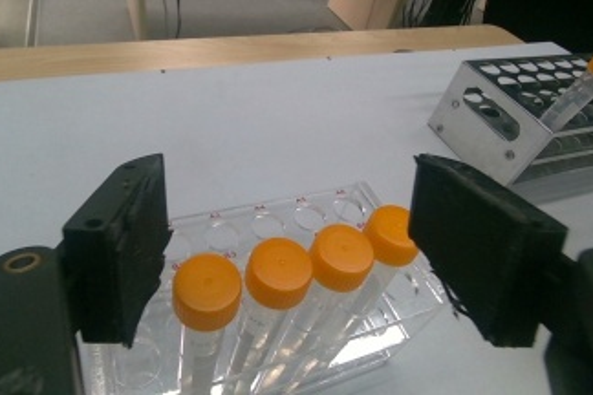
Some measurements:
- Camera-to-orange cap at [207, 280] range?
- ~0.117 meters
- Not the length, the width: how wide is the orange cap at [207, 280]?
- ~0.019 meters
